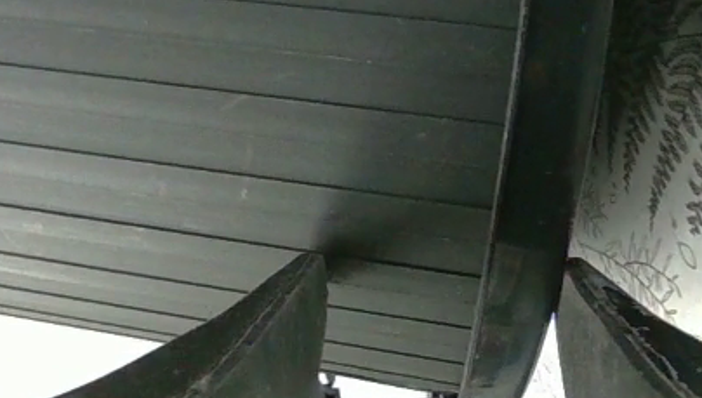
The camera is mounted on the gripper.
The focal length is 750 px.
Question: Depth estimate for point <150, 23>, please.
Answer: I'd estimate 13.3 centimeters.

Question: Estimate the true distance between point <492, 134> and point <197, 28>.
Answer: Close to 5.3 centimeters.

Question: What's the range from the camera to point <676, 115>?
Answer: It's about 18.7 centimeters away.

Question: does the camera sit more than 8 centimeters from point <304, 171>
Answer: Yes

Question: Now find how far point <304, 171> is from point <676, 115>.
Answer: About 10.6 centimeters.

